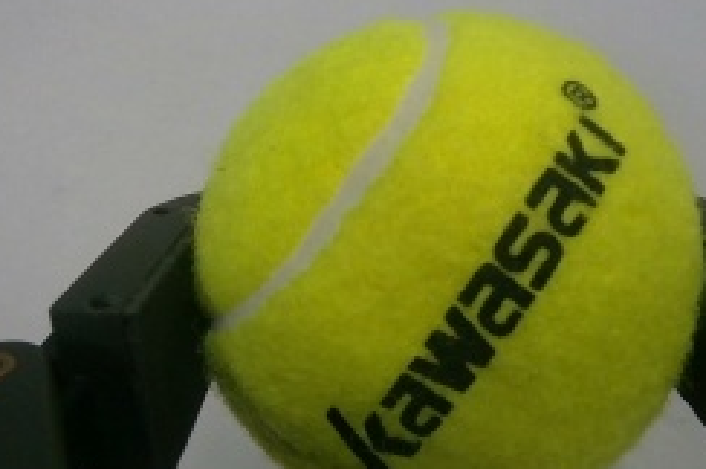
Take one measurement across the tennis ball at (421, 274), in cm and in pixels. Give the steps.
Actual size ≈ 6.3 cm
Opposite edges: (202, 300), (702, 243)
Apparent size = √((702 − 202)² + (300 − 243)²) = 503 px
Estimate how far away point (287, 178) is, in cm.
7.2
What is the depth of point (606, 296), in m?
0.069
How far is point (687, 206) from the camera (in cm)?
7.6
